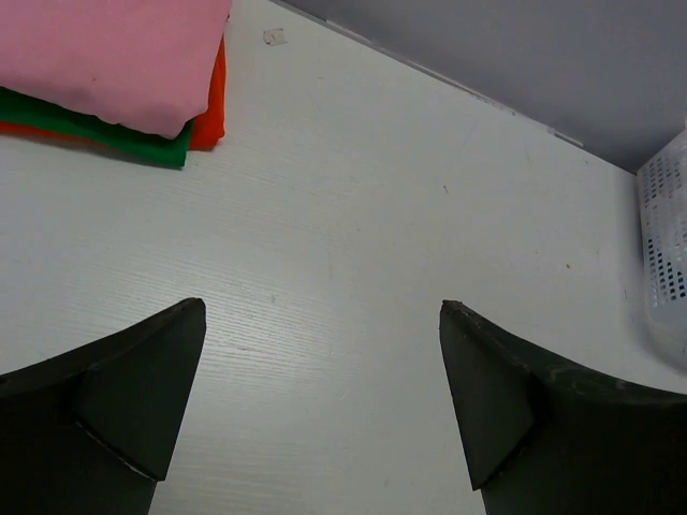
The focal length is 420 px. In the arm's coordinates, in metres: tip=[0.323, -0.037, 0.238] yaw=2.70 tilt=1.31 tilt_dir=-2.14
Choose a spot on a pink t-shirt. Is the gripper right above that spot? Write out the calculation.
Pink t-shirt: pixel (130, 63)
Where the gripper would land: (212, 378)
Offset right in the image ≈ -0.100 m
Offset up in the image ≈ 0.224 m
Image right, in the arm's axes = (cos(yaw), sin(yaw)) = (cos(2.70), sin(2.70)) = (-0.904, 0.427)
Image up, in the arm's axes = (-sin(yaw), cos(yaw)) = (-0.427, -0.904)
Move = offset right × image right + offset up × image up = -0.100 × (-0.904, 0.427) + 0.224 × (-0.427, -0.904) = (-0.005, -0.245) m
Target = tip + move = (0.323, -0.037) + (-0.005, -0.245) = (0.318, -0.282) m
Distance to move = √((-0.005)² + (-0.245)²) = 0.245 m
Lined up (within 0.02 m)? 0.245 ≥ 0.02, so no
